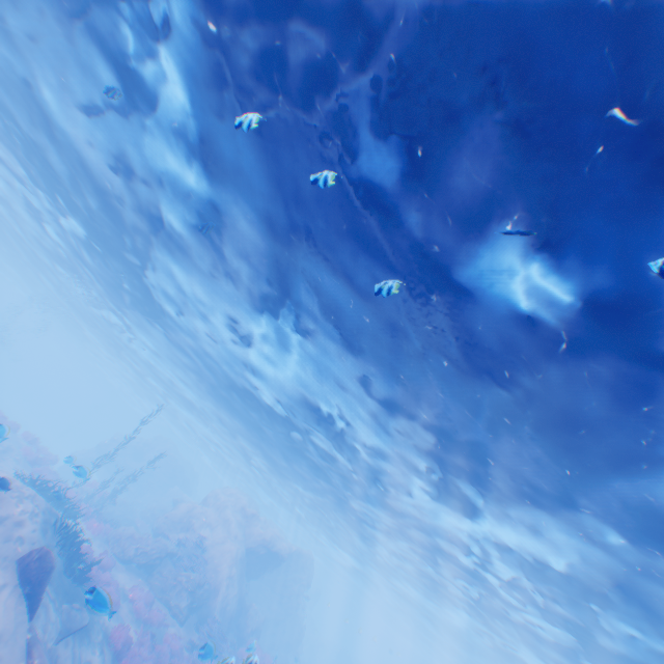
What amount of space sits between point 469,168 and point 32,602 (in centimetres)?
1623

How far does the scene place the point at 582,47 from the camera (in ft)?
14.2

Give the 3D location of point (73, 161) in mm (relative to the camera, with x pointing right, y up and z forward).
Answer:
(-11287, 7442, 14477)

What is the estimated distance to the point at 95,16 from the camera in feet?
28.1

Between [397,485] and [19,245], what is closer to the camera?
[397,485]

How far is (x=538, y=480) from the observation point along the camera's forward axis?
10.5m

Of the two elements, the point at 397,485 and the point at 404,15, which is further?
the point at 397,485

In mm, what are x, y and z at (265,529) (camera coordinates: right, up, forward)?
(-5858, -17301, 29062)

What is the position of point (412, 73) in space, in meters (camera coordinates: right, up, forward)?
(1.34, 4.33, 5.55)

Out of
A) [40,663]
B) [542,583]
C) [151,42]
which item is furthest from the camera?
[542,583]

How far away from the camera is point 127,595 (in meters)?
16.9

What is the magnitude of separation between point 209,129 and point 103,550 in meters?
22.7

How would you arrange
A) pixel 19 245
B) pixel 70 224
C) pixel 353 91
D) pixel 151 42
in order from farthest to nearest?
pixel 19 245 > pixel 70 224 > pixel 151 42 > pixel 353 91

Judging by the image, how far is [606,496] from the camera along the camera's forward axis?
9312mm

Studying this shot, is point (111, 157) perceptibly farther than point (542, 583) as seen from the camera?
No

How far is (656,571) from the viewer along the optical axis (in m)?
10.2

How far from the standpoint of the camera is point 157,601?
60.1ft

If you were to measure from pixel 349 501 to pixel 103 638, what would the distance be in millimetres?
15574

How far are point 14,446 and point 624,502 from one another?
33190mm

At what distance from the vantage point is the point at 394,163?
21.9 feet

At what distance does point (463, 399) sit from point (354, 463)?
10559 millimetres

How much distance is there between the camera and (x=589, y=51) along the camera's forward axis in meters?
4.32

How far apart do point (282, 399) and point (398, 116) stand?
606 inches
